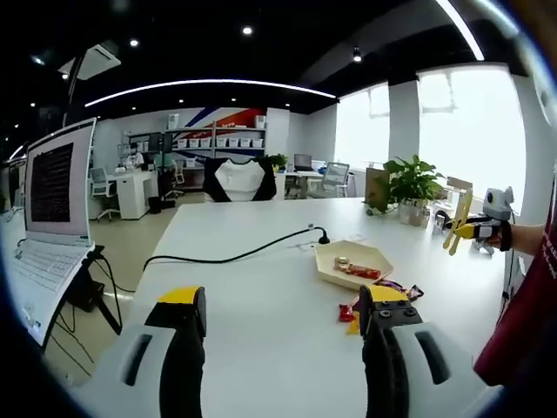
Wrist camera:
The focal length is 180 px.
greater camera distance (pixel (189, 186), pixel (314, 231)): pixel (189, 186)
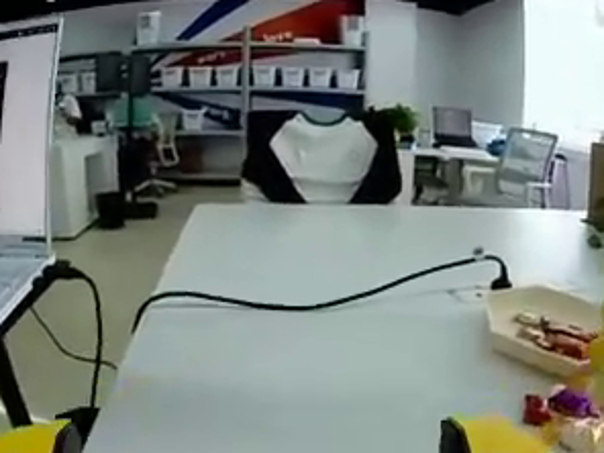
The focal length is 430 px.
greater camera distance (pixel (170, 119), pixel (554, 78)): pixel (170, 119)
